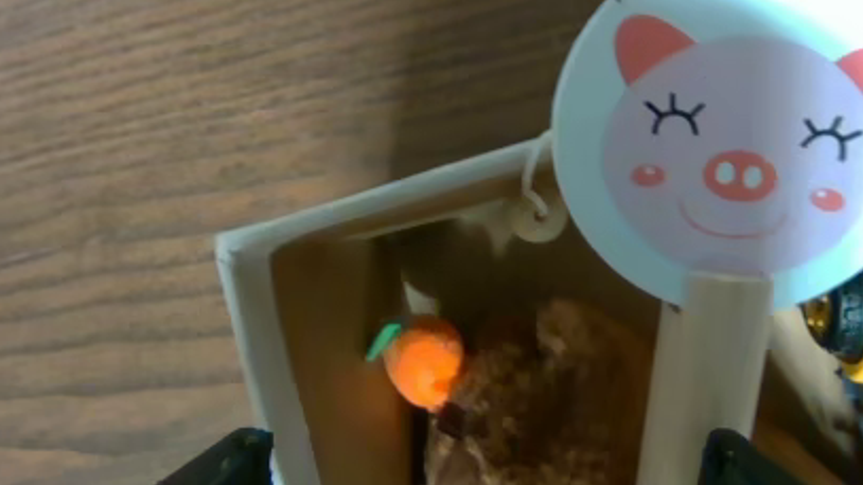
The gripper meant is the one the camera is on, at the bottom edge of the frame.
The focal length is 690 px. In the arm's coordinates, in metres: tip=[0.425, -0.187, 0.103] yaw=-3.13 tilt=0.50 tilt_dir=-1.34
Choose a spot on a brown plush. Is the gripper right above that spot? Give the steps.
Brown plush: pixel (537, 433)
Spot straight below the gripper: (497, 393)
Offset right in the picture ~ 0.009 m
Offset up in the picture ~ -0.006 m
Picture right, in the arm's axes = (cos(yaw), sin(yaw)) = (cos(-3.13), sin(-3.13)) = (-1.000, -0.012)
Picture up, in the arm's axes = (-sin(yaw), cos(yaw)) = (0.012, -1.000)
Move = offset right * picture right + offset up * picture up = 0.009 * (-1.000, -0.012) + (-0.006) * (0.012, -1.000) = (-0.009, 0.006) m
Target = tip + move = (0.425, -0.187) + (-0.009, 0.006) = (0.416, -0.181) m
Distance to move = sqrt((-0.009)**2 + 0.006**2) = 0.011 m
Lined up (within 0.02 m)? 0.011 < 0.02, so yes
